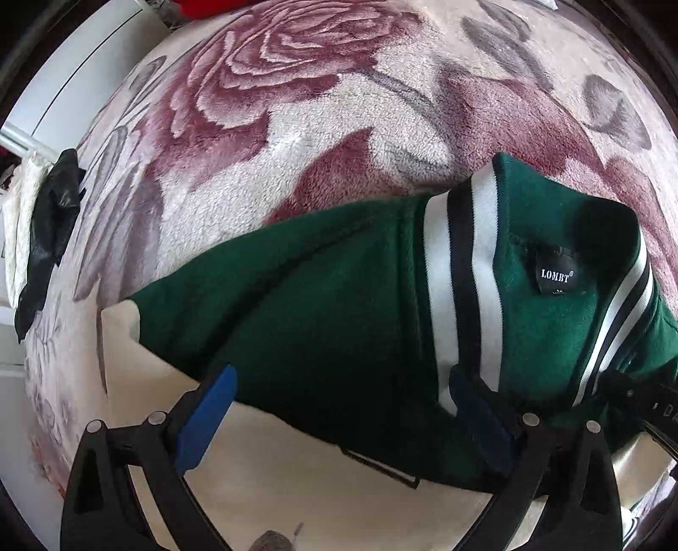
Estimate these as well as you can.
Input: Estimate the distance that separates the surface at column 340, row 239 and the white-and-black striped collar @ column 462, row 271.
Output: Straight line: 6.0 cm.
Input: Based on this photo, what's the distance between the surface at column 332, row 167 and the rose-patterned blanket @ column 297, row 127?
Output: I'd say 5.7 cm.
Input: Give the depth of the rose-patterned blanket @ column 297, row 127 relative to the camera.
Output: Maybe 18.0 cm.
Input: How far from the camera would you say the white-and-black striped collar @ column 462, row 271 is?
Output: 10.8 cm.
